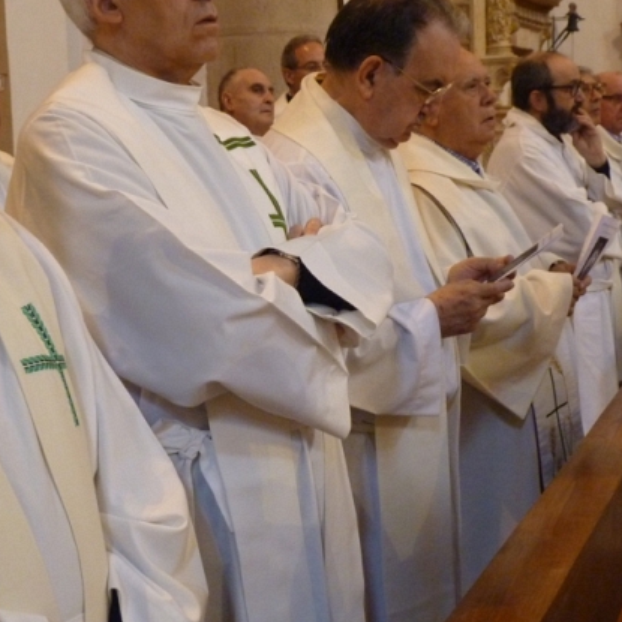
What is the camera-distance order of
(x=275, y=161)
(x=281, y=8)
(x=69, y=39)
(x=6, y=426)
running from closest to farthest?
(x=6, y=426) → (x=275, y=161) → (x=69, y=39) → (x=281, y=8)

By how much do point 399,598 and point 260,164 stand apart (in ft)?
3.65

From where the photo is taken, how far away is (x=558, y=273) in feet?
11.9

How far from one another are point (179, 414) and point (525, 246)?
1.86 metres

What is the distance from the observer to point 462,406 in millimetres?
3499

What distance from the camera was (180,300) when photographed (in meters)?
2.10

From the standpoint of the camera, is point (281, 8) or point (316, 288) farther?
point (281, 8)

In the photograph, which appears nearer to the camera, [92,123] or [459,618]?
[459,618]

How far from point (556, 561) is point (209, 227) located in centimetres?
89

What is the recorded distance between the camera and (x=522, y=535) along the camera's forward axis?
2122 millimetres

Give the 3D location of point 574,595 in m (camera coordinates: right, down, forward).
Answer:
(0.44, 0.47, 2.00)

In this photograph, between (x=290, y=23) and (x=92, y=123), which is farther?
(x=290, y=23)

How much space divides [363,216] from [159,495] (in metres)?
1.40

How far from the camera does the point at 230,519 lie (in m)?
2.22

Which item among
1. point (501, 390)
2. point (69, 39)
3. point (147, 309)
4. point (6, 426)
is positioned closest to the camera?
point (6, 426)

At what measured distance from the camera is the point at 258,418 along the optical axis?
226 centimetres

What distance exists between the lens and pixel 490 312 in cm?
330

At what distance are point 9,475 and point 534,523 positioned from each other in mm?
1002

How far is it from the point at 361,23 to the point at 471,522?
1.45 metres

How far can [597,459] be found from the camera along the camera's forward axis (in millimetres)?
2567

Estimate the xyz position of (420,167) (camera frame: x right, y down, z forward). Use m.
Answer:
(0.33, -0.44, 3.66)

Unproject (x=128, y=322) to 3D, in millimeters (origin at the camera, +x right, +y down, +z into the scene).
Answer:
(-327, 21, 2142)

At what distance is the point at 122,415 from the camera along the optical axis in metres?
1.87
